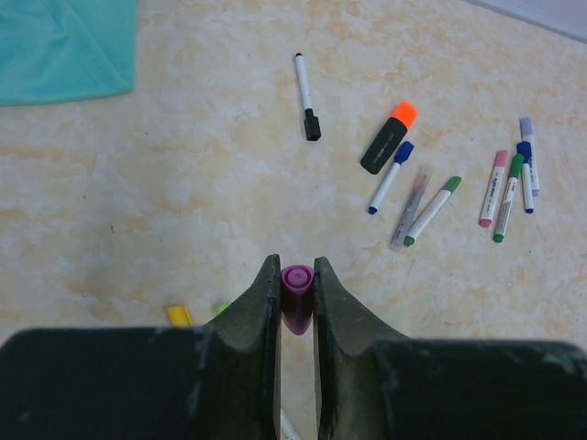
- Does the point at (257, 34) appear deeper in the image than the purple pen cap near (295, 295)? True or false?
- True.
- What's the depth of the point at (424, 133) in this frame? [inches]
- Approx. 17.6 inches.
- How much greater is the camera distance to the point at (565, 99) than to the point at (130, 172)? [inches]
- Approx. 10.9 inches.
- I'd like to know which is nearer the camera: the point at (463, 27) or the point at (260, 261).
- The point at (260, 261).
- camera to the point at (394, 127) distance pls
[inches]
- Approx. 16.1 inches.
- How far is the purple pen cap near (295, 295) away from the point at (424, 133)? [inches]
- Approx. 15.2 inches.
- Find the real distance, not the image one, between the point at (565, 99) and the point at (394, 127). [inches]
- Approx. 15.2 inches.
